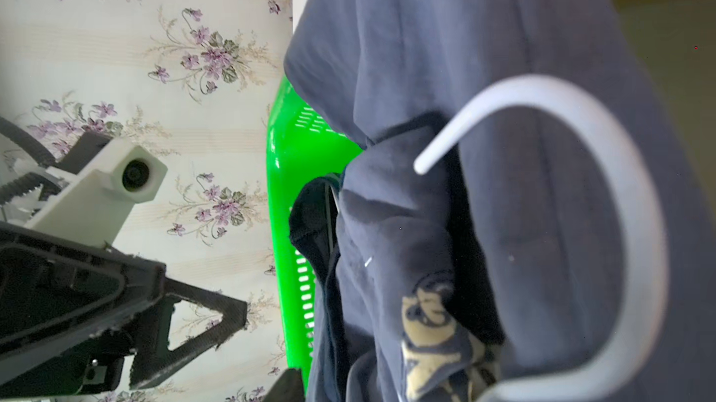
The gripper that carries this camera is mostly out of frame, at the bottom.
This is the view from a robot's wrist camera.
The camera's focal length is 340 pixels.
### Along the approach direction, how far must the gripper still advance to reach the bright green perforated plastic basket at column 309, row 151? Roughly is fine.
Close to 21 cm.

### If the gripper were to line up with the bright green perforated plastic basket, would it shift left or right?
Pretty sure it's left.

